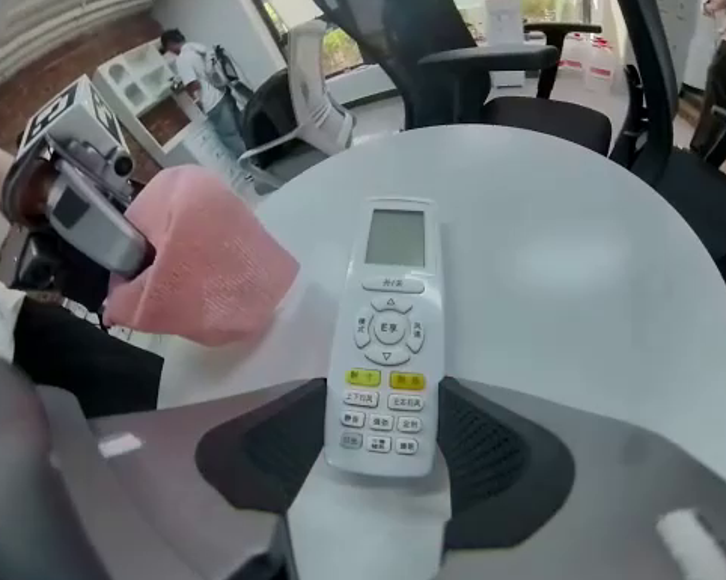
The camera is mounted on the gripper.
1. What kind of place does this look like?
It looks like an indoor office or workspace with a white table and office chairs.
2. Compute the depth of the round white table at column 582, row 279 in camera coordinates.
About 9.9 centimeters from the camera.
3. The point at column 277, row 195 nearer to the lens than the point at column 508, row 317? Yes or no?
no
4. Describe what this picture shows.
A gripper is at a white remote control over a white table, while another gripper touches a pink cloth on the left, with office chairs and a person behind.
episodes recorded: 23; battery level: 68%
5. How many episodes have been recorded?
23 episodes have been recorded.
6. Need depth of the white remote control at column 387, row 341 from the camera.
Roughly 9.9 centimeters from the viewpoint.
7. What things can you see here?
There is a remote control, a pink cloth, a white table, several chairs, a gripper and a person in the background.
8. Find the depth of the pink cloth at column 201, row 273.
Around 11.1 centimeters.
